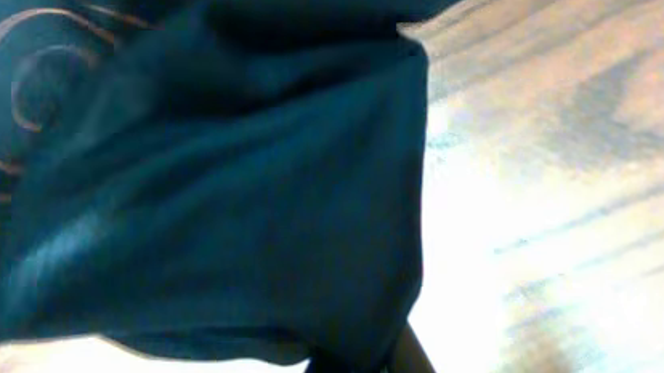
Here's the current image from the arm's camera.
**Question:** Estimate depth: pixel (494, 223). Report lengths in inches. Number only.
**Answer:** 8

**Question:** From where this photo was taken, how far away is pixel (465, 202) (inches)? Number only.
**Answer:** 8

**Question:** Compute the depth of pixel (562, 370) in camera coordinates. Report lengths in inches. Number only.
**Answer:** 9

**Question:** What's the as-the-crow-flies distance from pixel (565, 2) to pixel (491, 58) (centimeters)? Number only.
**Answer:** 3

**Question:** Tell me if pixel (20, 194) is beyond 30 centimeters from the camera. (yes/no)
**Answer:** no

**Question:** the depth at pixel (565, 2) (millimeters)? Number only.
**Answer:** 166

